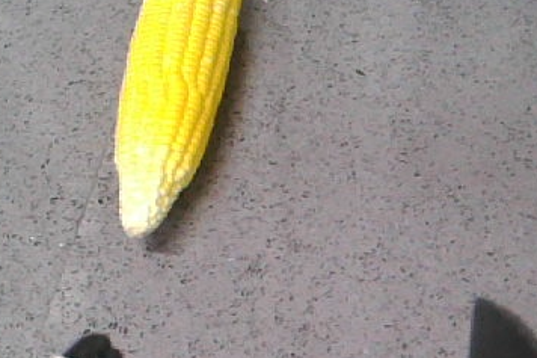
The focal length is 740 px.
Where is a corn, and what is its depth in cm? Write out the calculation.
Pixel: (181, 44)
Edges: (126, 75), (219, 96)
Span in the image = sqrt((219 - 126)**2 + (96 - 75)**2) = 95 px
Actual span ~ 4.4 cm
Depth = focal length * actual span / span in the image = 740 * 4.4 / 95 = 34.3 cm
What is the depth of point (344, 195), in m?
0.350
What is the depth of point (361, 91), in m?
0.392
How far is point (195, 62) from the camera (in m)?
0.351
